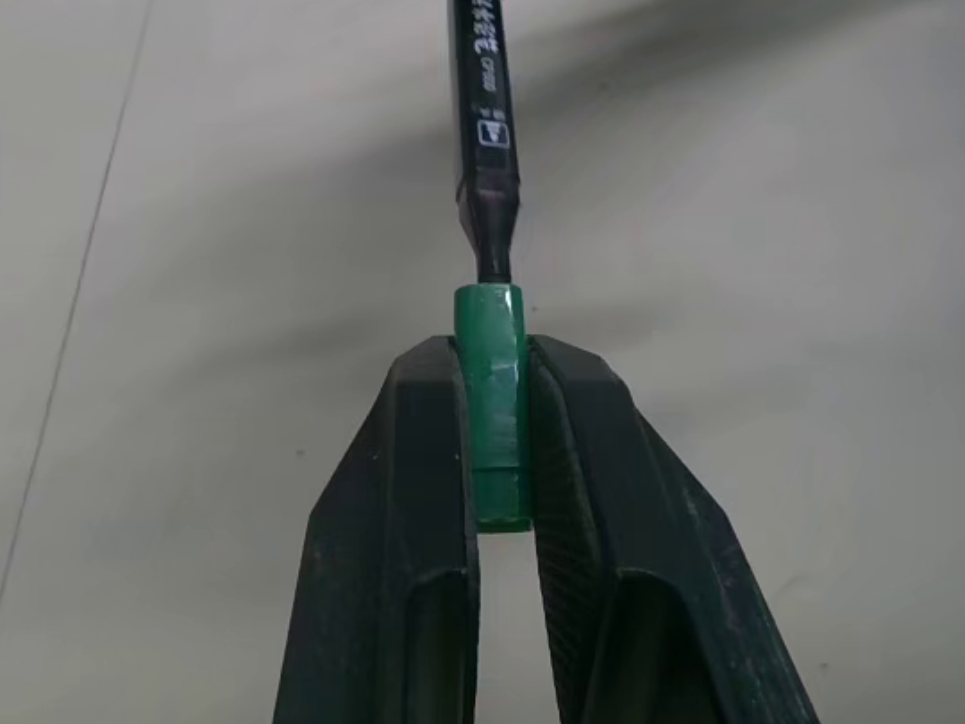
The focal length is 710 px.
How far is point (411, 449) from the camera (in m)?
0.069
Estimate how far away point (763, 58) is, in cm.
25.4
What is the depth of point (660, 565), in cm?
6.0
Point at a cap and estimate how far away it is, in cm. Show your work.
Location: (490, 401)
Endpoints: (486, 282), (504, 532)
Apparent span = √((504 - 486)² + (532 - 282)²) = 251 px
Actual span ≈ 3.3 cm
Distance from the camera = focal length · actual span / apparent span = 710 · 3.3 / 251 = 9.3 cm
